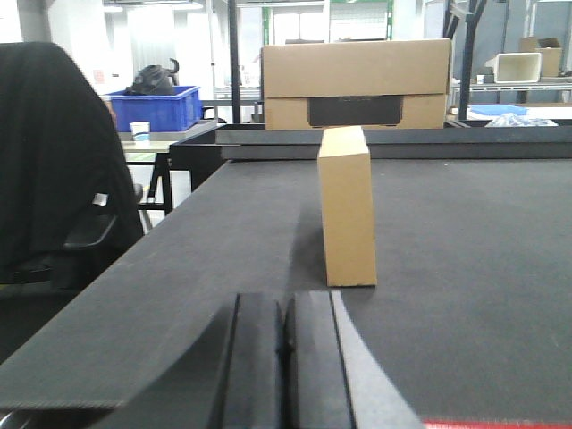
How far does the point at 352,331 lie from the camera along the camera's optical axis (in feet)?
0.317

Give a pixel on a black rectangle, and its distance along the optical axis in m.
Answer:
(356, 111), 1.125 m

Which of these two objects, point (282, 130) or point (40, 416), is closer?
point (40, 416)

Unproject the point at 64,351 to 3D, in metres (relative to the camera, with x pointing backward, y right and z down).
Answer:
(-0.397, -0.192, 0.139)

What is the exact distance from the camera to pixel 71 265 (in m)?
1.123

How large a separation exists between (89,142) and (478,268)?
0.997 m

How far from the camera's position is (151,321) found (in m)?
0.439

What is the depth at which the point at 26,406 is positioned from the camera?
1.098 ft

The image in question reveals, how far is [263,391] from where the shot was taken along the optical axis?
77mm

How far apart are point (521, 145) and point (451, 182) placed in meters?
0.309

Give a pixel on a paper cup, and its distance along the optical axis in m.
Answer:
(140, 130), 1.677 m

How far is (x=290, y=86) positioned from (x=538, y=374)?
2.912 feet

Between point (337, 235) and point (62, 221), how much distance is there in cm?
87.9

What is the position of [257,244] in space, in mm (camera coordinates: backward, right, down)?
(-617, -30, 67)

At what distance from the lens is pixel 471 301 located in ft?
1.491

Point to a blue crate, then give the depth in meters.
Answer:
(152, 108), 1.762 meters

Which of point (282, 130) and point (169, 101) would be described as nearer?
point (282, 130)

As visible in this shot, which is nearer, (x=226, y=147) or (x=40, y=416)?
(x=40, y=416)

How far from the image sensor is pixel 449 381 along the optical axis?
0.343 meters

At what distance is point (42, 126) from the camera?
1.116m
